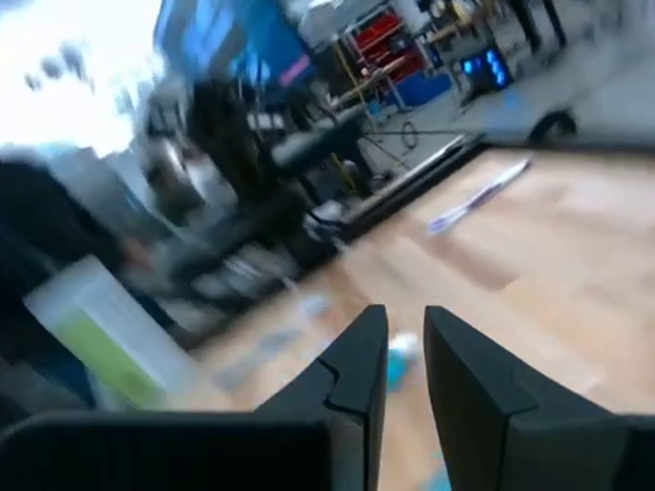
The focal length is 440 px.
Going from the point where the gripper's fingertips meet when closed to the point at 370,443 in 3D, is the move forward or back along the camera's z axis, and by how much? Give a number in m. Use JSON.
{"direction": "back", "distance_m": 0.041}

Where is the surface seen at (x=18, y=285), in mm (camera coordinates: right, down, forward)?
(-477, 63, 725)

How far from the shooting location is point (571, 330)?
0.321 metres

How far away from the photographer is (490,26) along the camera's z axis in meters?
4.735

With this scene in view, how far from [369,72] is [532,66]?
6.483 feet

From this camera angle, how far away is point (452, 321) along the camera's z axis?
9.2 cm

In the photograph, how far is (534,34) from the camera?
14.846 ft

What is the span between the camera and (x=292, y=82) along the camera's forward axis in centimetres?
111.7

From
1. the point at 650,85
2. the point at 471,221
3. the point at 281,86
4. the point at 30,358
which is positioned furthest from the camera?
the point at 650,85

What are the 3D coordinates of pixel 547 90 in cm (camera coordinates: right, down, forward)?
(185.1, -130.2, 358.3)

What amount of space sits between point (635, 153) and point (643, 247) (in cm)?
16.8

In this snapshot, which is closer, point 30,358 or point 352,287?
point 352,287

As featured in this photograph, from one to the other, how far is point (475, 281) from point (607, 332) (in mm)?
160

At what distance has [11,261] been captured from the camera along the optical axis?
2.328 ft

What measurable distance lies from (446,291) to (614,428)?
0.448m

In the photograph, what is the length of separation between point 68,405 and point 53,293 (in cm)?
28.7

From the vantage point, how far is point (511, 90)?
167.32 inches

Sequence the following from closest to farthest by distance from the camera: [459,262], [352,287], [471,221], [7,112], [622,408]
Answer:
[622,408] < [459,262] < [471,221] < [352,287] < [7,112]

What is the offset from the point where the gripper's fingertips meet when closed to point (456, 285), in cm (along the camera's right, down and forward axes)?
(11.9, 2.4, 35.8)

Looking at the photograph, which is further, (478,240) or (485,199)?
(485,199)

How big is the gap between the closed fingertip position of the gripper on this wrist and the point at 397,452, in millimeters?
262

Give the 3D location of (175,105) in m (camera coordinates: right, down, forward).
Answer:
(-0.197, -0.182, 0.595)

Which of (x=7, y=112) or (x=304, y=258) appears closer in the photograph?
(x=304, y=258)

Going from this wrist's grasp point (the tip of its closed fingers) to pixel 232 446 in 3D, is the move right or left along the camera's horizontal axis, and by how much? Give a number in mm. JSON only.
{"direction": "left", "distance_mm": 27}

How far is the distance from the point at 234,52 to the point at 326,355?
126.4cm

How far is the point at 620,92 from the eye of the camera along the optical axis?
9.009 ft

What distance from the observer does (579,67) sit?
11.843 ft
